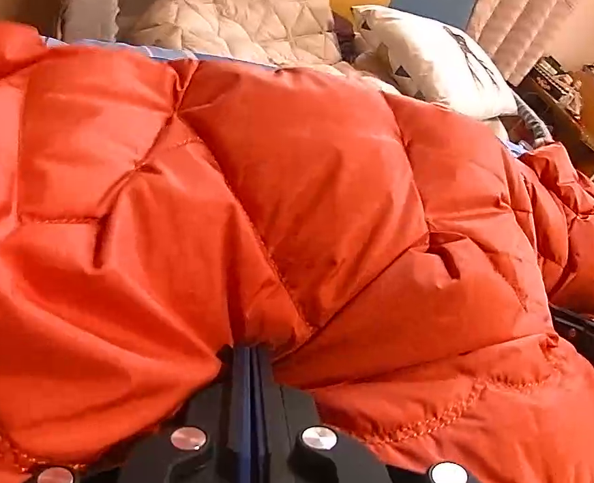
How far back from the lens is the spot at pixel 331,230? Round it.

Its depth is about 12cm.

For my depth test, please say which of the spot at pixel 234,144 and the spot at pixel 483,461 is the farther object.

The spot at pixel 234,144 is more distant.

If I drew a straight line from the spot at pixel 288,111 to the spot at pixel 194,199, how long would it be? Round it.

Somewhere around 4cm.

